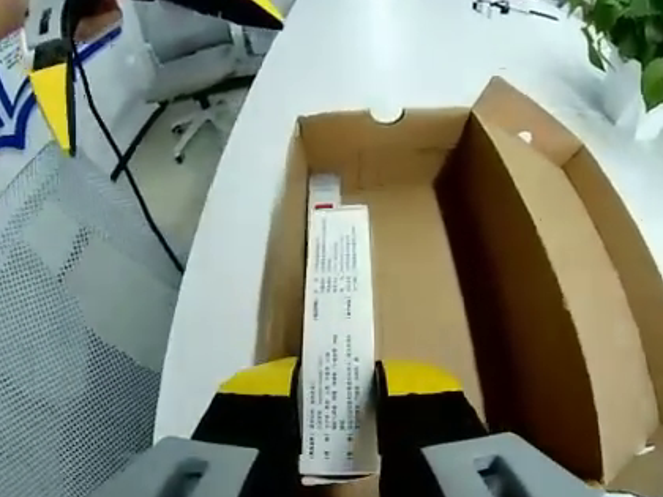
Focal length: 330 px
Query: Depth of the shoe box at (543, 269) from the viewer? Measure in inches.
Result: ~6.4in
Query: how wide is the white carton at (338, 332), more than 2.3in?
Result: no
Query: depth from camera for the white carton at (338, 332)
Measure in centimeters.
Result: ~11.9cm
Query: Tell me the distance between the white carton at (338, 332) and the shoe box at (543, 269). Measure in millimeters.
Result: ~126mm
